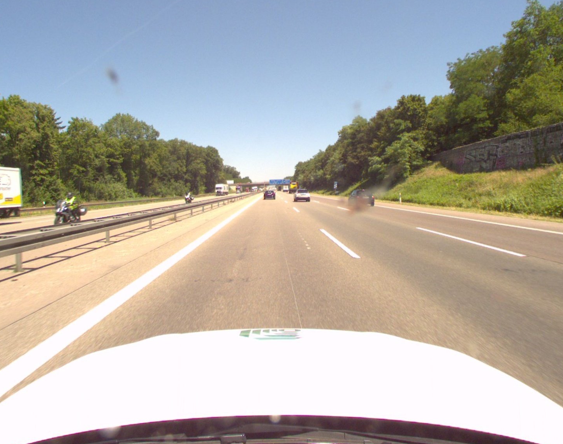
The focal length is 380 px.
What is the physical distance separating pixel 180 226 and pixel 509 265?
471 inches

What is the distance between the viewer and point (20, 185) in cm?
2419

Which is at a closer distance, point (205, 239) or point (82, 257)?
point (82, 257)

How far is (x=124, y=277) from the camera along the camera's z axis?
6.63 metres

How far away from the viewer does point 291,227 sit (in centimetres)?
1522

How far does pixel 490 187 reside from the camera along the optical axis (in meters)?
30.5

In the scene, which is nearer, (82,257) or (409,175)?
(82,257)

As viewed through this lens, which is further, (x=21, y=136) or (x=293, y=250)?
(x=21, y=136)

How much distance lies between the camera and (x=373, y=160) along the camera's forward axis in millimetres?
57004

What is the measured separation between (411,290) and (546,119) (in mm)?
34002

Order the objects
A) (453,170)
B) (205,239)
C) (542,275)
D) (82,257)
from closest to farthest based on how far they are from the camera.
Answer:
(542,275)
(82,257)
(205,239)
(453,170)

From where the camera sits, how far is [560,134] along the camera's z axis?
92.9 ft

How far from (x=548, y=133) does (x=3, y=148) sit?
82536 millimetres

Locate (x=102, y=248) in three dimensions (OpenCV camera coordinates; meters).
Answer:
(-4.78, 0.69, 9.97)

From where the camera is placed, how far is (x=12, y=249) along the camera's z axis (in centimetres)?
648

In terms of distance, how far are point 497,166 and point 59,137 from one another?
75876mm

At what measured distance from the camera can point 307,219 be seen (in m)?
19.4

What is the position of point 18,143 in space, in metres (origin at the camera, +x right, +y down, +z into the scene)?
(-42.06, -12.44, 57.59)

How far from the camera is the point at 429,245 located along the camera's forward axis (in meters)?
10.3

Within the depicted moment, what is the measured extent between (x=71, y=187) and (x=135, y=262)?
247 ft

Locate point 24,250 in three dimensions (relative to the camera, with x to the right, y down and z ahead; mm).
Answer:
(-4700, 500, 6765)

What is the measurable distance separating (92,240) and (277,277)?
805 centimetres

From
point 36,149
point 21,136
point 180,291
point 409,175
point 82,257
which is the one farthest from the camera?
point 36,149
